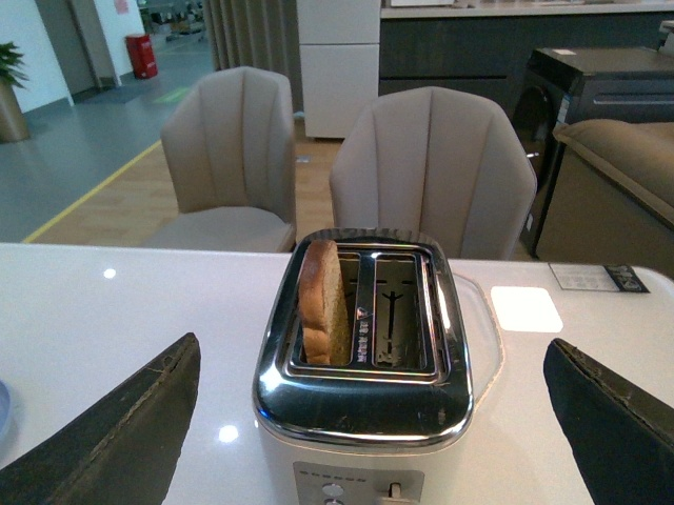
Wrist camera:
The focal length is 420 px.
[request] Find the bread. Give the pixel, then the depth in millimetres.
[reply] (321, 301), 303 mm
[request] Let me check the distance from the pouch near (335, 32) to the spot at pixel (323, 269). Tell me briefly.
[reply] I don't see any pouch in this image.
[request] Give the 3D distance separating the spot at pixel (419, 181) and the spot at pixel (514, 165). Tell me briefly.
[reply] It's about 230 mm.
